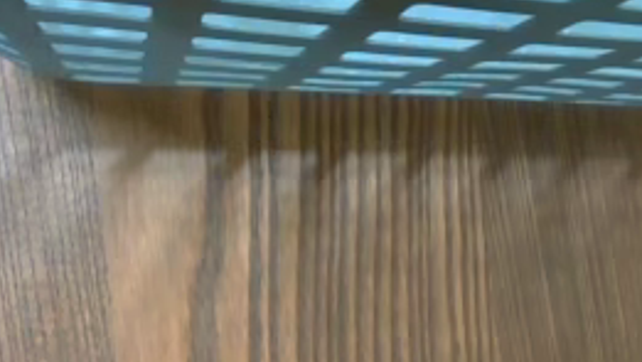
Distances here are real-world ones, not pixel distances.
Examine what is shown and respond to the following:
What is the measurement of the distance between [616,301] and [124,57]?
0.793 ft

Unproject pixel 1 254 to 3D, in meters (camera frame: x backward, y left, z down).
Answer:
(-0.294, 0.111, 0.026)

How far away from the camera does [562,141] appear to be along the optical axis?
35.2 cm

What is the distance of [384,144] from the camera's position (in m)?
0.332

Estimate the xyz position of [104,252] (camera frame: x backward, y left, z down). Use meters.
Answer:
(-0.302, 0.078, 0.027)

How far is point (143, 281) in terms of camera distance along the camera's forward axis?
0.303 m

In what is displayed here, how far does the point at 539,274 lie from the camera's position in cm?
34.0

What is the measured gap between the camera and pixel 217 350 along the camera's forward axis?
305 millimetres

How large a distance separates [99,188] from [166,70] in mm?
83

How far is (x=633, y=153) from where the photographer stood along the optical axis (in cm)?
36.0

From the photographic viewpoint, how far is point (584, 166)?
353mm

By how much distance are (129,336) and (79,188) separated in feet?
0.186

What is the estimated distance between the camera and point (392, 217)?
329 millimetres

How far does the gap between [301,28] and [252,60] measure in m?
0.041

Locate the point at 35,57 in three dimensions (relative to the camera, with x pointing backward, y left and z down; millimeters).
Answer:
(-228, 76, -33)

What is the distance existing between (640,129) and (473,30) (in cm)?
21.9

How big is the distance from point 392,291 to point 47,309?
12.9 cm

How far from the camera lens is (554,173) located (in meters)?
0.349
